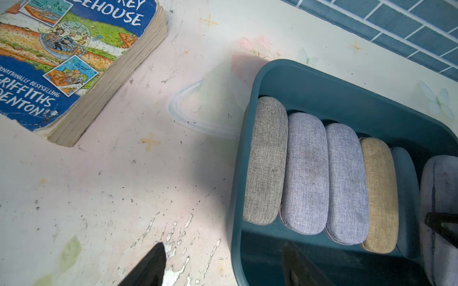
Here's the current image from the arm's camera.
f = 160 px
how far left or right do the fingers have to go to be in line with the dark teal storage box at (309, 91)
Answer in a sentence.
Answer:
The left/right displacement of the dark teal storage box relative to the tool tip is 119 mm to the right.
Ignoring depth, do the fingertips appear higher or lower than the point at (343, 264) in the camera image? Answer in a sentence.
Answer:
In the camera image, the fingertips appear higher than the point at (343, 264).
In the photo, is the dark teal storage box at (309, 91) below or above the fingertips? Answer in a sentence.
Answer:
In the photo, the dark teal storage box at (309, 91) is above the fingertips.
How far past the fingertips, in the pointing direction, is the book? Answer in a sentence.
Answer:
Counting only the direction the gripper points, the book is ahead of the jaw tips by 149 mm.
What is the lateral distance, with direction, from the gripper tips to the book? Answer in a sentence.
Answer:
Compared with the fingertips, the book sits off to the side by 168 mm to the left.
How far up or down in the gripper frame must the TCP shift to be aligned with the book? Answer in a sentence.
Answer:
In the tool frame, the up-or-down offset from the tool line to the book is 106 mm up.
